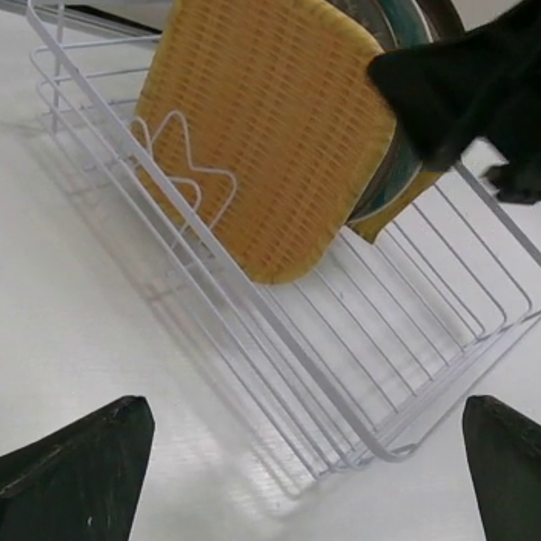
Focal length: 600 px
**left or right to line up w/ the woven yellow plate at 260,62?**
Left, judging by the image.

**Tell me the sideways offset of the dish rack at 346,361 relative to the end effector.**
Something like 2 centimeters to the right.

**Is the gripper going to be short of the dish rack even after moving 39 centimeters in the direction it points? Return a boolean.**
false

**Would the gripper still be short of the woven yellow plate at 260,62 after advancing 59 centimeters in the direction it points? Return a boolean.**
false

